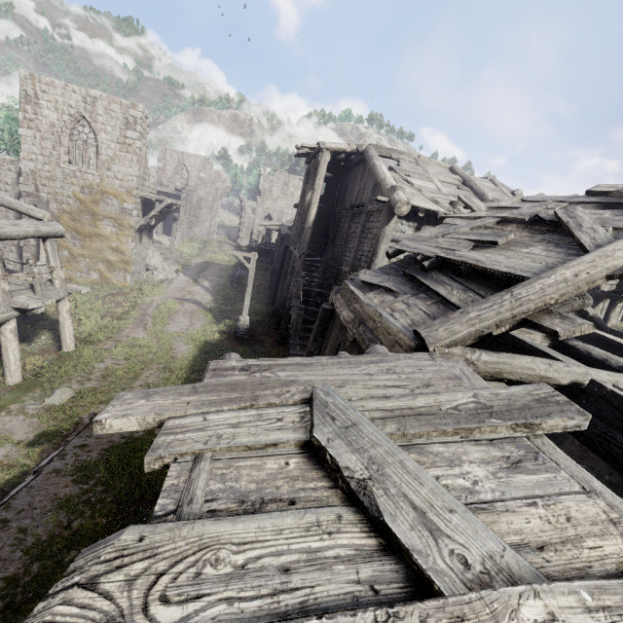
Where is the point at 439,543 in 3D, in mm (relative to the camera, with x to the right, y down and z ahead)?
(609, 1104, 1481)

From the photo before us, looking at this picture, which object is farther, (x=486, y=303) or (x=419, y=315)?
(x=419, y=315)

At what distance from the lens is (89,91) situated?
58.6 ft

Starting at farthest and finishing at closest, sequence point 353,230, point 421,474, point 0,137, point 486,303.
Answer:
point 0,137 → point 353,230 → point 486,303 → point 421,474

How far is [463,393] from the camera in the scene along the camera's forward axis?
278cm

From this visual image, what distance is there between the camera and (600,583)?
131 centimetres

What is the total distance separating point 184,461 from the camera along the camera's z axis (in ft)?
6.81

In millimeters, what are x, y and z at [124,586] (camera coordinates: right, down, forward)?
(-783, 1149, 1302)

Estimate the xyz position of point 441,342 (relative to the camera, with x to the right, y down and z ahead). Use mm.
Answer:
(1656, 391, 3969)

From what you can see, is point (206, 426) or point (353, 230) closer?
point (206, 426)

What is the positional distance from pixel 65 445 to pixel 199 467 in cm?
855

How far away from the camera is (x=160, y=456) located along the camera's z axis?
209 centimetres

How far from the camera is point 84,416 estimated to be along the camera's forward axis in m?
9.15

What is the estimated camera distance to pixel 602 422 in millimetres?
3982

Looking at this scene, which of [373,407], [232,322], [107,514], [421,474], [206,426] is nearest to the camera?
[421,474]

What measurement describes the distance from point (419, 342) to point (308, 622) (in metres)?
3.35

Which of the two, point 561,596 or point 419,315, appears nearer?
point 561,596

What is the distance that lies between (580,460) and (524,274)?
838cm

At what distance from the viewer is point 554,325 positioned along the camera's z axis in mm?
3811

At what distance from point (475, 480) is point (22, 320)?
64.0 feet

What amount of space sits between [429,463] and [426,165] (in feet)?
54.7

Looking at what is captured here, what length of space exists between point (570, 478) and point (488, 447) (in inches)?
18.7

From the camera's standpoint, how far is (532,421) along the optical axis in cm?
240
